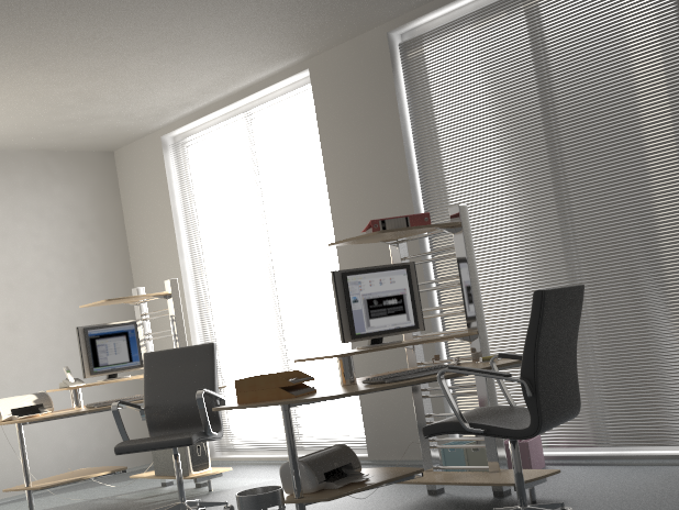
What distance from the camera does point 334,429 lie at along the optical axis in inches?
297

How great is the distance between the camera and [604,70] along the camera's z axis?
5.59 meters

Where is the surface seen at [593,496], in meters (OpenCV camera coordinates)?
(1.26, 1.20, 4.80)

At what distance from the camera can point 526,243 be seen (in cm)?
602

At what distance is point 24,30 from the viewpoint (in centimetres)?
568

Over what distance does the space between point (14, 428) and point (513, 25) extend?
17.1 ft

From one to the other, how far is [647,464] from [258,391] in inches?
92.3

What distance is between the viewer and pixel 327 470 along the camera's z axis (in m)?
4.52

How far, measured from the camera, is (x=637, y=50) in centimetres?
545

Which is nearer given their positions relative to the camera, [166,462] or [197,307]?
[166,462]

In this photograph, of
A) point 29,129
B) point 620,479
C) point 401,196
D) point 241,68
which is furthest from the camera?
point 29,129

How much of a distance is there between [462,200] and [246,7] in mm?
1813

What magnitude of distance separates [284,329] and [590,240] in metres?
2.99

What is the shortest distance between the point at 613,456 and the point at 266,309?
337 cm

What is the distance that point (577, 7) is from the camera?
5.70 m

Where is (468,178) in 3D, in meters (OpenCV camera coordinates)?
(0.83, -0.49, 6.32)

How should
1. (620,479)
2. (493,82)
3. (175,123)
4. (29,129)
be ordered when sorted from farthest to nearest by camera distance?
(175,123)
(29,129)
(493,82)
(620,479)

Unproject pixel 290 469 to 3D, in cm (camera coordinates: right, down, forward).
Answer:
(-22, 97, 436)

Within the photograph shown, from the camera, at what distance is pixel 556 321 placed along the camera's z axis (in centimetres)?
406

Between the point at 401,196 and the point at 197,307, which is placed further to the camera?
the point at 197,307

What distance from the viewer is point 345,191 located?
7.04 m

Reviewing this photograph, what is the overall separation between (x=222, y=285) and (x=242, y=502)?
4.29 m
